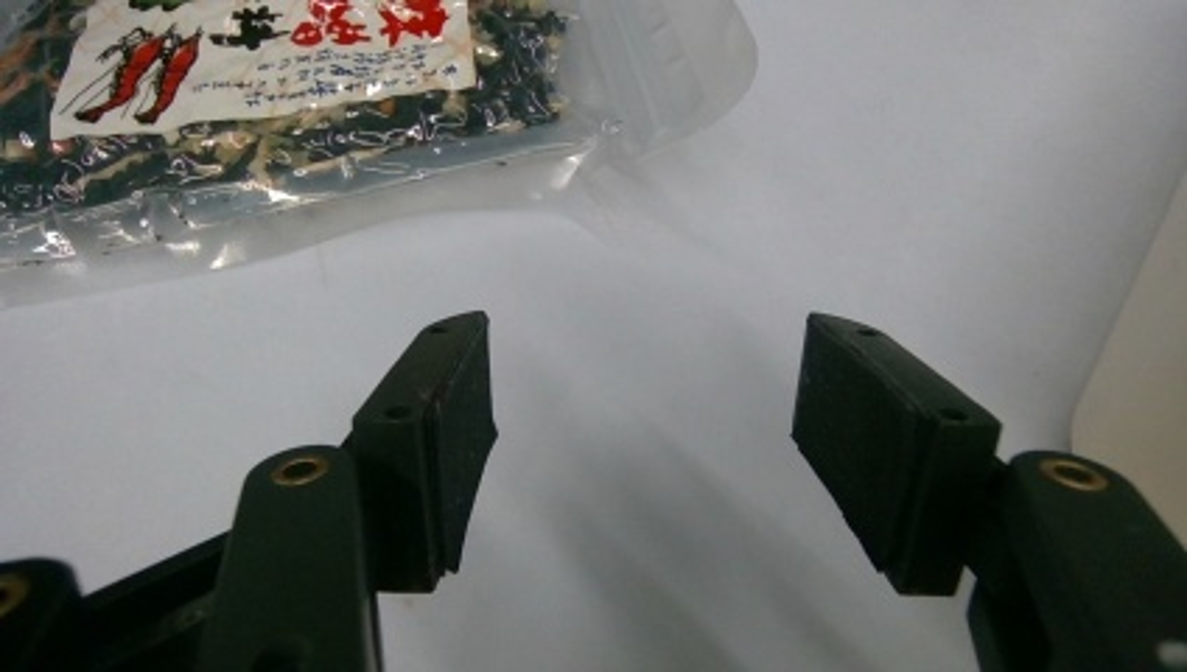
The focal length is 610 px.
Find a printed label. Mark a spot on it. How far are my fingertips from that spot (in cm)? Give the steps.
Where the fingertips would meet: pixel (640, 371), depth ≈ 11.2 cm
Printed label: pixel (180, 63), depth ≈ 17.9 cm
Ahead = object depth - fingertip depth = 17.9 - 11.2 = 6.7 cm
Right of the fingertips ≈ -13.1 cm
Down from the fingertips ≈ -8.7 cm
Total distance = sqrt(ahead^2 + right^2 + down^2) = sqrt(6.7^2 + (-13.1)^2 + (-8.7)^2) = 17.1 cm
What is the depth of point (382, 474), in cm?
6.9
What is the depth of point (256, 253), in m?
0.169
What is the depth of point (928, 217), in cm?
16.5
